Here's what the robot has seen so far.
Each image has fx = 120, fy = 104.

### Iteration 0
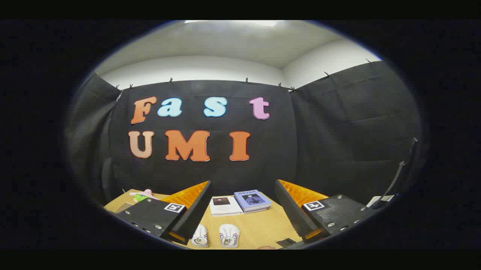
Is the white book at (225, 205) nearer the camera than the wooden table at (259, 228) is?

no

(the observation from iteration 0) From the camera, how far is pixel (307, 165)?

1039 mm

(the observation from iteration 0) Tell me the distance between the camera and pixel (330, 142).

829 mm


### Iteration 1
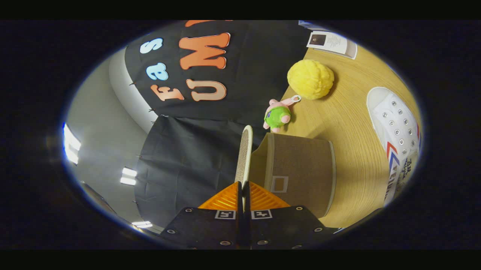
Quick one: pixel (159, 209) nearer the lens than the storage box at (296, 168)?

no


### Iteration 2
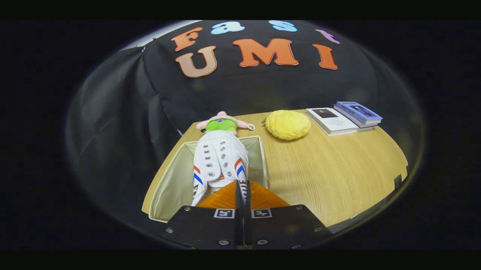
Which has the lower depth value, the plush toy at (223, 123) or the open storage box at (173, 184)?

the open storage box

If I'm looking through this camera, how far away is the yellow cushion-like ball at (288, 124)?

391 mm

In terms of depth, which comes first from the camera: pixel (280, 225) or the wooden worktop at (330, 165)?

pixel (280, 225)

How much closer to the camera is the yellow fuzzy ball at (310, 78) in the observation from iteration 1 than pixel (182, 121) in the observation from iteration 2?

692 mm

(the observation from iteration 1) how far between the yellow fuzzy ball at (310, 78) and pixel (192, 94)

858 mm

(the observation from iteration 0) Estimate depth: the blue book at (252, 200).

746 mm

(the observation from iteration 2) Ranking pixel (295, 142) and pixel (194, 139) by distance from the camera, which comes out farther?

pixel (194, 139)

